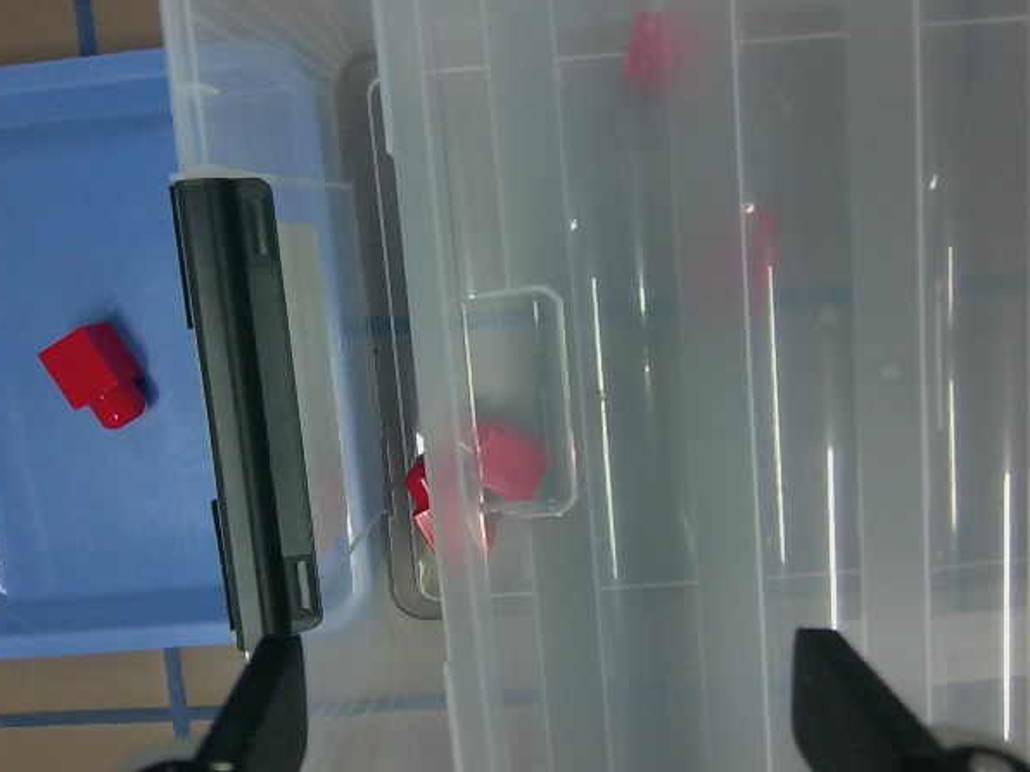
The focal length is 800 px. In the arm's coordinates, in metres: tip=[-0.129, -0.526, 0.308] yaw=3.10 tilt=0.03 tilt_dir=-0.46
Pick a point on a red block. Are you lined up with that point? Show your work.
Red block: at (90, 365)
Where the gripper would land: (521, 407)
Gap right in the image ≈ -0.236 m
Gap up in the image ≈ 0.030 m
Image right, in the arm's axes = (cos(yaw), sin(yaw)) = (cos(3.10), sin(3.10)) = (-0.999, 0.042)
Image up, in the arm's axes = (-sin(yaw), cos(yaw)) = (-0.042, -0.999)
Move = gap right × image right + gap up × image up = -0.236 × (-0.999, 0.042) + 0.030 × (-0.042, -0.999) = (0.235, -0.040) m
Goal = tip + move = (-0.129, -0.526) + (0.235, -0.040) = (0.106, -0.566) m
Length of the move = √(0.235² + (-0.040)²) = 0.238 m
Lined up (within 0.02 m)? 0.238 ≥ 0.02, so no
